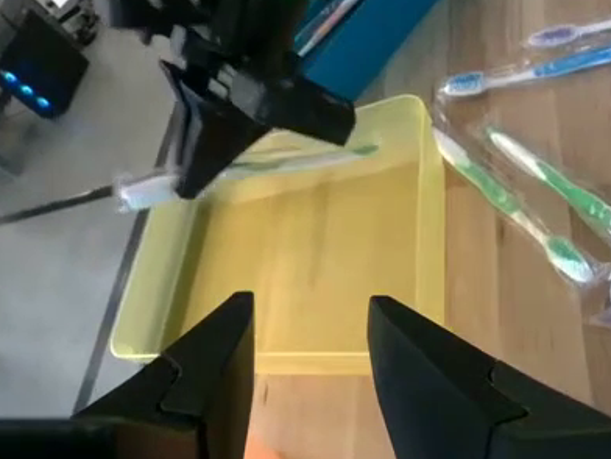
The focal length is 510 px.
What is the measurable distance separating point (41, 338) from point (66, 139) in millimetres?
1486

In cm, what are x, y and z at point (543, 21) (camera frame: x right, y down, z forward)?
(19.7, -17.3, 43.3)

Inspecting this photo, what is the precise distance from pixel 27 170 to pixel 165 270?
3332mm

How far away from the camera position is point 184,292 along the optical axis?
47.6cm

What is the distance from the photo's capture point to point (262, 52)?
27.2 centimetres

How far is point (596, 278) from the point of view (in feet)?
0.997

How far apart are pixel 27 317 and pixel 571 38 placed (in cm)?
258.5

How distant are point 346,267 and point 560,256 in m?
0.154

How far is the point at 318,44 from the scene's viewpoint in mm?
581

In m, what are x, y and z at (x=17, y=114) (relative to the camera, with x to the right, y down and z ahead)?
(-2.179, -0.868, 3.669)

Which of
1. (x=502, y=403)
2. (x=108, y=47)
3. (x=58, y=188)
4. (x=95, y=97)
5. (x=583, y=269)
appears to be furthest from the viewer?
(x=108, y=47)

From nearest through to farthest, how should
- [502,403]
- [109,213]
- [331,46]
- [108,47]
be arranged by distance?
1. [502,403]
2. [331,46]
3. [109,213]
4. [108,47]

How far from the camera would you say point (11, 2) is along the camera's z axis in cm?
321.6

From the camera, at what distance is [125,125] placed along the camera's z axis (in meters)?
2.841

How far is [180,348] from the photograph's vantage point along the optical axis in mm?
77

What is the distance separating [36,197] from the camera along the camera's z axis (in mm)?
2981

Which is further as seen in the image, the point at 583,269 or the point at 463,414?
the point at 583,269

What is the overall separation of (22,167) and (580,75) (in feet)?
11.994

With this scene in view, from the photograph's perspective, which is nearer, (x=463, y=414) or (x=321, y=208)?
(x=463, y=414)

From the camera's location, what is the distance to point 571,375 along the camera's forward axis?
0.289 metres

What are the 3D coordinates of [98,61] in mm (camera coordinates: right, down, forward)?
(-1499, -1213, 3559)

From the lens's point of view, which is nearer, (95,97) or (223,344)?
(223,344)

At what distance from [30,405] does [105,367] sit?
1.466 ft
